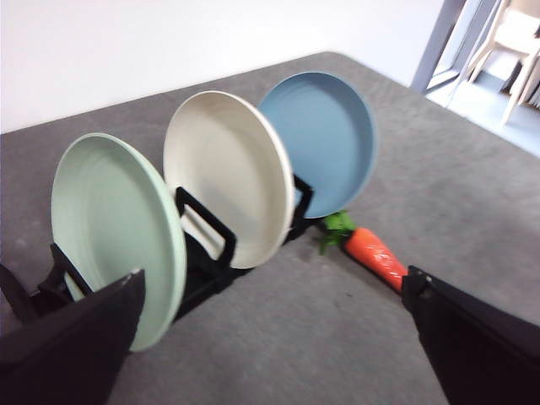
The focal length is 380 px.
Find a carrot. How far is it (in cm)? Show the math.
Pixel: (363, 245)
Edge pixels: (371, 268), (387, 247)
Apparent size = sqrt((387 - 371)^2 + (268 - 247)^2) = 26 px
Physical size ≈ 3.6 cm
Distance = focal length * physical size / apparent size = 380 * 3.6 / 26 = 52.6 cm
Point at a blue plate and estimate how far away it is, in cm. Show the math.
Pixel: (323, 122)
Edge pixels: (299, 74), (353, 197)
Apparent size = sqrt((353 - 299)^2 + (197 - 74)^2) = 134 px
Physical size ≈ 19.3 cm
Distance = focal length * physical size / apparent size = 380 * 19.3 / 134 = 54.7 cm
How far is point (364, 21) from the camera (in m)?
1.135
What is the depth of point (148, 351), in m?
0.398
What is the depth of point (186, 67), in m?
0.783
